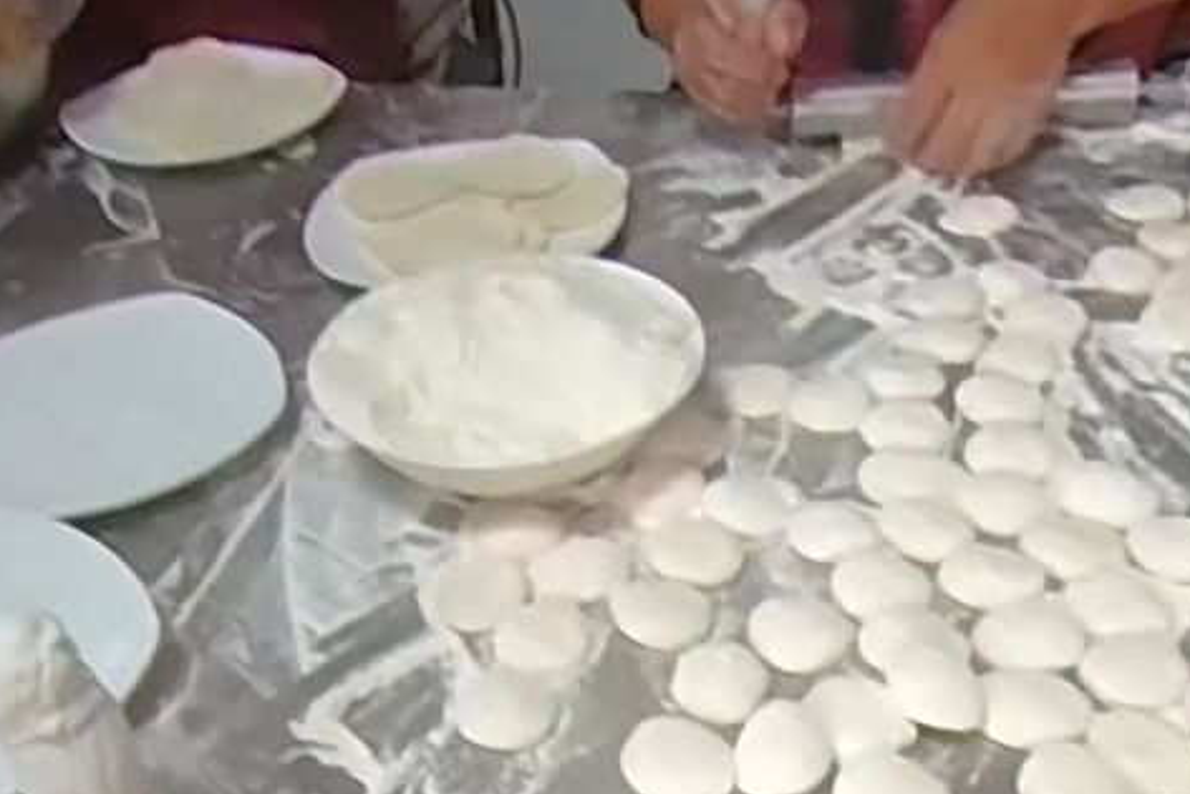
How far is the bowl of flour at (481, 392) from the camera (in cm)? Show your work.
Opposite edges: (305, 374), (702, 374)
True size ≈ 17.7 cm
Apparent size = 702 − 305 = 397 px
Focal length ≈ 1500 px
Depth = focal length × true size ÷ apparent size = 1500 × 17.7 ÷ 397 = 66.9 cm
